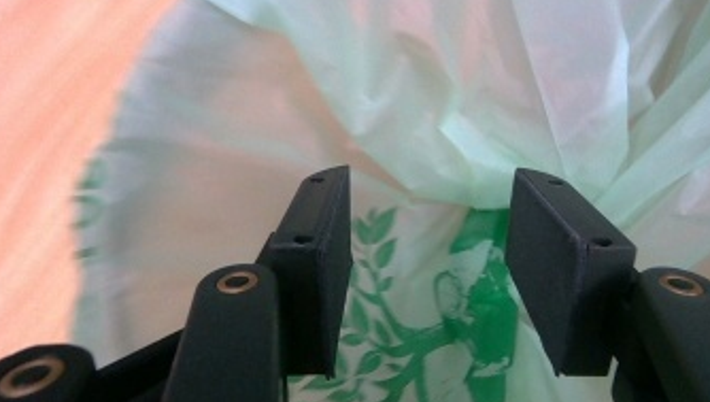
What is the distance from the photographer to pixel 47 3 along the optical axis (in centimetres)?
32.5

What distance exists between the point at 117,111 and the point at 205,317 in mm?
260

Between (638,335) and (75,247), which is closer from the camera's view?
(638,335)

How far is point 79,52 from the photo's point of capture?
309mm

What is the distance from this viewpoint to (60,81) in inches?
11.96

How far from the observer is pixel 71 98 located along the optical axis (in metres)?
0.30

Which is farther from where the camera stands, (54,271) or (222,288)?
(54,271)

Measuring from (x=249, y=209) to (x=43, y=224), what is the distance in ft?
0.41

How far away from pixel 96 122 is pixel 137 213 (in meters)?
0.07

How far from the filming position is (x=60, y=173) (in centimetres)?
28.4

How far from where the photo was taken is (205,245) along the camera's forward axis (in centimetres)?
25.5

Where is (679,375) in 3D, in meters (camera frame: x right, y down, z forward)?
(0.038, 0.021, 0.052)

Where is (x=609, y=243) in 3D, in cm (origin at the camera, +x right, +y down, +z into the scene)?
(4.2, 0.7, 7.3)

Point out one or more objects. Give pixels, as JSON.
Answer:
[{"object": "darker green leaf-and-tree motif", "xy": [438, 328]}]

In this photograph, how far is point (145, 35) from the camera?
12.01 inches

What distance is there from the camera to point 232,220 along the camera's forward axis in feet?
0.83

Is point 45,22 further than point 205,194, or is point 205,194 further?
point 45,22

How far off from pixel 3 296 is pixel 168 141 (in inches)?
4.84
